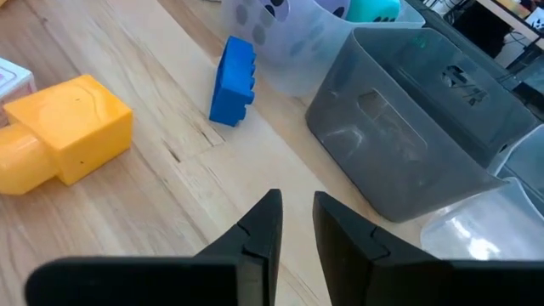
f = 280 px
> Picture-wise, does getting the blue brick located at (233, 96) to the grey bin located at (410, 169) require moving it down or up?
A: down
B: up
A
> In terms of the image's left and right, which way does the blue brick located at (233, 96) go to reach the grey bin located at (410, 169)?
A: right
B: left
A
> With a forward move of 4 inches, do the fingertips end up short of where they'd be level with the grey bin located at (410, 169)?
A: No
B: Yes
A
